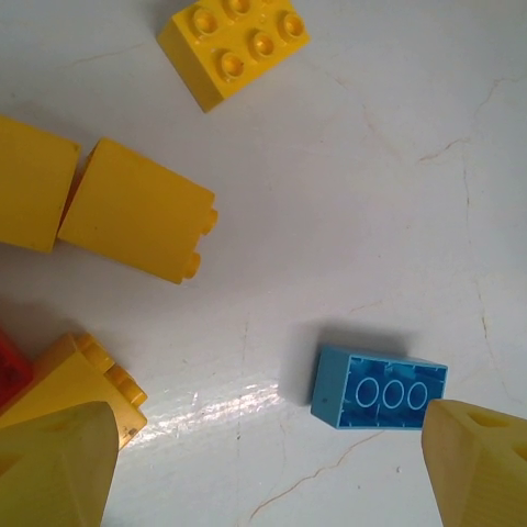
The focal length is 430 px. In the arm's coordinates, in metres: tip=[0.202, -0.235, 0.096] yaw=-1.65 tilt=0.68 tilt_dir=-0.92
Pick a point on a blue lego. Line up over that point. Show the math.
Blue lego: pixel (379, 389)
Going straight down, the gripper lands at: (157, 354)
Error right in the image ≈ 0.093 m
Error up in the image ≈ -0.024 m
Image right, in the arm's axes = (cos(yaw), sin(yaw)) = (cos(-1.65), sin(-1.65)) = (-0.079, -0.997)
Image up, in the arm's axes = (-sin(yaw), cos(yaw)) = (0.997, -0.079)
Move = error right × image right + error up × image up = 0.093 × (-0.079, -0.997) + (-0.024) × (0.997, -0.079) = (-0.031, -0.091) m
Target = tip + move = (0.202, -0.235) + (-0.031, -0.091) = (0.171, -0.326) m
Length of the move = √((-0.031)² + (-0.091)²) = 0.096 m
Lined up before the move (within 0.02 m)? 0.096 ≥ 0.02, so no
